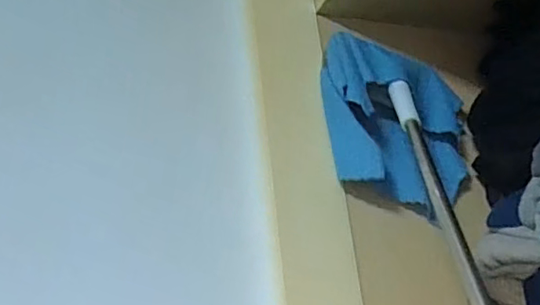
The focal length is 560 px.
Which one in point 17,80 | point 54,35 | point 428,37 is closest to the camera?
point 17,80

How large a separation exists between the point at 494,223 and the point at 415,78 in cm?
22.5

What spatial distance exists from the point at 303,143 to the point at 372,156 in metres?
0.088

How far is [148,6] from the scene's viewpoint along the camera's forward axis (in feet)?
2.721

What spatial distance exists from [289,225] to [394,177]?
0.163m

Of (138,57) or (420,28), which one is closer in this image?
(138,57)

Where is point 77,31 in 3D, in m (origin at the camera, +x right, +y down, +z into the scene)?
(-0.259, -0.162, 0.755)

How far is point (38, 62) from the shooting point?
2.259ft

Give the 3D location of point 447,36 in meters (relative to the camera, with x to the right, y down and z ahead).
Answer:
(0.301, -0.196, 0.953)

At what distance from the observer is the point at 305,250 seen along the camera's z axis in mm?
651

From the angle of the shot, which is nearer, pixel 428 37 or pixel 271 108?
pixel 271 108

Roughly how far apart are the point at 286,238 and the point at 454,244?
0.700ft

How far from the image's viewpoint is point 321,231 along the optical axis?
2.184 feet

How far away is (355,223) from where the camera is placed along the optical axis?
694 mm

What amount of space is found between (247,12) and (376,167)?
0.277m

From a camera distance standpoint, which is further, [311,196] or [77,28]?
[77,28]

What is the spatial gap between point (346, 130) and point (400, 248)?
6.30 inches

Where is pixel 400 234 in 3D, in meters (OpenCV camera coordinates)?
(0.162, 0.102, 0.697)

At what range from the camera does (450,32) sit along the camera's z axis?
95.2cm

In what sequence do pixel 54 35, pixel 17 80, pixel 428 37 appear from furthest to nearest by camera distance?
pixel 428 37, pixel 54 35, pixel 17 80

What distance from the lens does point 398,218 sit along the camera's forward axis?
2.319ft

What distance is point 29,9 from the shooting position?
2.458ft

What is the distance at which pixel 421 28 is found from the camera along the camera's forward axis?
37.85 inches
